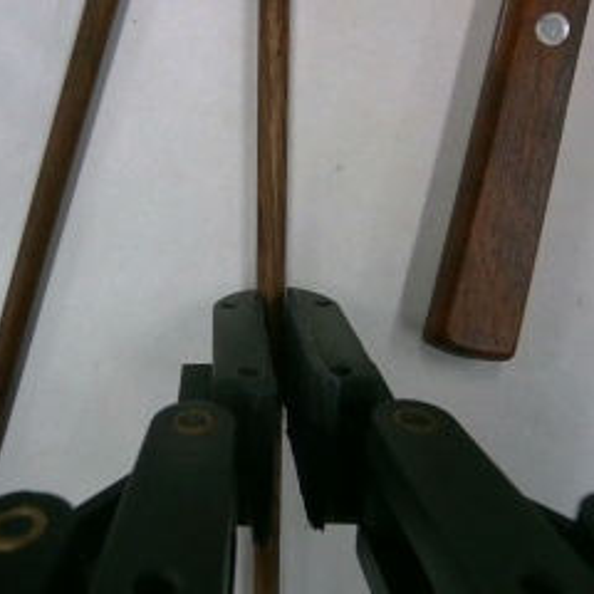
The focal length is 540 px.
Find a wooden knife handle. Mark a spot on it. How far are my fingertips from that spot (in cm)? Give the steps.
Where the fingertips would meet: at (273, 333), depth ≈ 11.4 cm
Wooden knife handle: at (473, 322), depth ≈ 9.9 cm
Ahead = object depth − fingertip depth = 9.9 − 11.4 = -1.5 cm
Right of the fingertips ≈ 3.6 cm
Down from the fingertips ≈ -0.3 cm
Total distance = √(ahead² + right² + down²) = √((-1.5)² + 3.6² + (-0.3)²) = 3.9 cm
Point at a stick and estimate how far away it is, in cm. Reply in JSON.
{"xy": [75, 92], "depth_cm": 11.0}
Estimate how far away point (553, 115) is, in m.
0.098
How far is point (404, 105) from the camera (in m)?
0.108
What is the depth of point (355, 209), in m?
0.109
